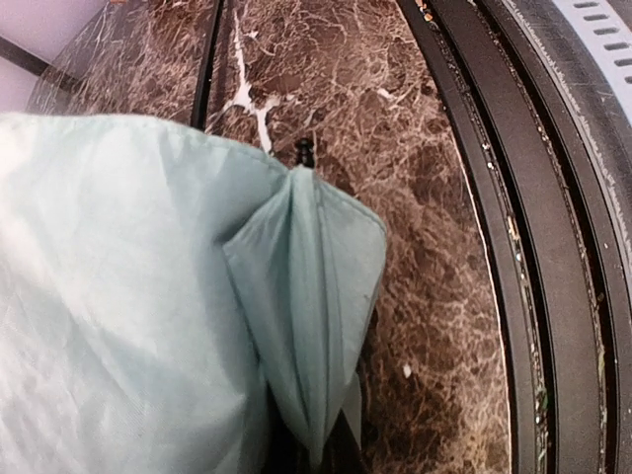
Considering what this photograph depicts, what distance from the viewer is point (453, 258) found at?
0.430 feet

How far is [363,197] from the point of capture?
154mm

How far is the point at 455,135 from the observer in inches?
5.53

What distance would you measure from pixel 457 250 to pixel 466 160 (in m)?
0.041

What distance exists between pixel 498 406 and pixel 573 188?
9.6 centimetres

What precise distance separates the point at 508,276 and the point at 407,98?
0.317ft

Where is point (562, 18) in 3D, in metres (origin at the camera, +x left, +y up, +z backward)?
(-0.138, 0.119, -0.120)

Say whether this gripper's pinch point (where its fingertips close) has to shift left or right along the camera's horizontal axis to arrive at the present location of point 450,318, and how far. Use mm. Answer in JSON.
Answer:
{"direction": "right", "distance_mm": 56}

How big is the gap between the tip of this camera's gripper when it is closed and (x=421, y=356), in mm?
57

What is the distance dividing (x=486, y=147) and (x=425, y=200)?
0.126ft

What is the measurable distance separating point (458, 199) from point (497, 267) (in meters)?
0.033

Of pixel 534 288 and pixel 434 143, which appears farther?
pixel 434 143

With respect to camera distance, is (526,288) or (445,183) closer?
(526,288)

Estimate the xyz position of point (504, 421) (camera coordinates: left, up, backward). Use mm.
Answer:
(-79, -74, -107)

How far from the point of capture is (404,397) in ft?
0.417

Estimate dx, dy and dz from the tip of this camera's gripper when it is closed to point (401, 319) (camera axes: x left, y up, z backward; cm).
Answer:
(-3.7, 2.0, -4.3)

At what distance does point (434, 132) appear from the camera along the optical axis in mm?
145

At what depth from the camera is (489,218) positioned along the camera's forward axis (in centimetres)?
12.8

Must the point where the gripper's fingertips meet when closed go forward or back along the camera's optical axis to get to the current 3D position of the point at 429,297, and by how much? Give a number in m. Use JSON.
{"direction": "forward", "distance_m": 0.040}

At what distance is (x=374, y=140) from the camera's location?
0.157 meters

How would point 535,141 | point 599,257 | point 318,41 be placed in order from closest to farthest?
1. point 599,257
2. point 535,141
3. point 318,41

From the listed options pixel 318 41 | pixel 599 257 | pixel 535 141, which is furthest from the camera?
pixel 318 41

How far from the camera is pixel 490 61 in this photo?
0.452 ft

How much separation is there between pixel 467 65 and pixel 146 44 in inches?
12.37

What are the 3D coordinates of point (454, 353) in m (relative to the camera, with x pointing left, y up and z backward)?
(-0.059, -0.046, -0.123)

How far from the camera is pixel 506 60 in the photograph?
0.135 metres
